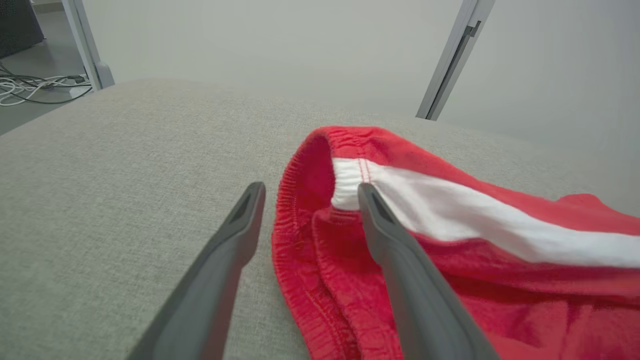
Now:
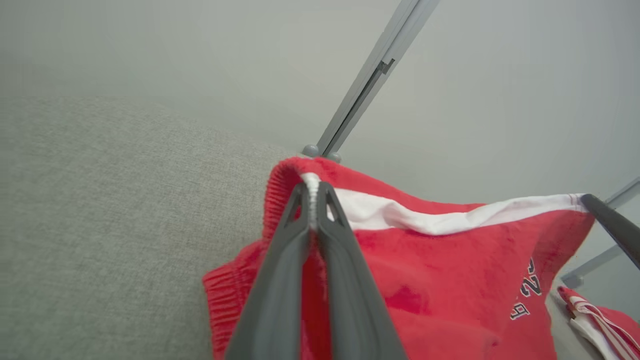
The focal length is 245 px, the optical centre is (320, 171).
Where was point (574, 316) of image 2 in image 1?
out of view
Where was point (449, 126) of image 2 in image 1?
[557, 70]
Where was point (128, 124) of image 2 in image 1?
[300, 105]
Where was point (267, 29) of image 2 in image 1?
[362, 31]
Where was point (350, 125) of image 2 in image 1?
[445, 93]
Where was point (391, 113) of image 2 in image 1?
[487, 72]
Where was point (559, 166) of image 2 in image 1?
out of view
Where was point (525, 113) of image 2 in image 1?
out of view
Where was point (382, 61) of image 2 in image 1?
[468, 25]
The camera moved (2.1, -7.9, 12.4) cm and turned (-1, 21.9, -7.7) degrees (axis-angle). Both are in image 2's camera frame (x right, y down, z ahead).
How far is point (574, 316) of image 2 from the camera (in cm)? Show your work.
Same point in image 1: out of view, so can't triangulate
Estimated depth: about 31.7 cm
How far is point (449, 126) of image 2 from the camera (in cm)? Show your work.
Same point in image 1: (557, 70)
Lens distortion: too large to triangulate
Estimated depth: about 64.3 cm
